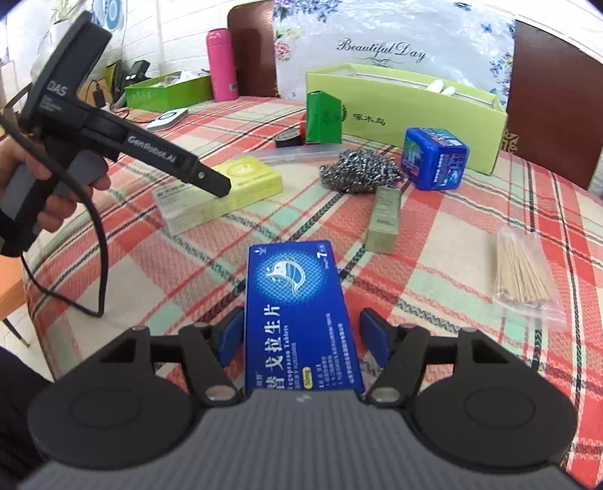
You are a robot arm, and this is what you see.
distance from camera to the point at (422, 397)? 2.0 in.
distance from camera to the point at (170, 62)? 29.4 in.
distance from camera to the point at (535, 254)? 7.5 in.
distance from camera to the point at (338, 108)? 13.1 in.
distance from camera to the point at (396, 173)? 10.2 in.
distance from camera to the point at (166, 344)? 3.1 in.
